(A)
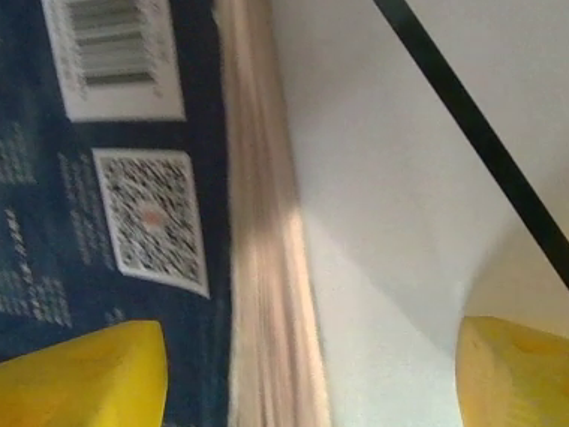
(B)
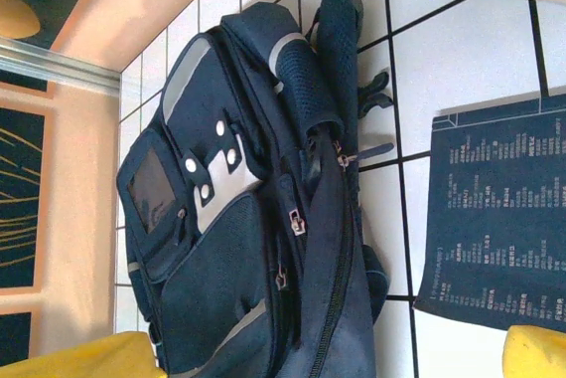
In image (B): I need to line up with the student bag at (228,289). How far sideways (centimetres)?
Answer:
8.2 cm to the left or so.
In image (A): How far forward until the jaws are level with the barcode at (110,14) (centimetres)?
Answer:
I'd say 3.5 cm.
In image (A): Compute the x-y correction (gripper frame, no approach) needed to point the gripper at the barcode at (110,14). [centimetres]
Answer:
Go 3.5 cm to the left and 4.4 cm up.
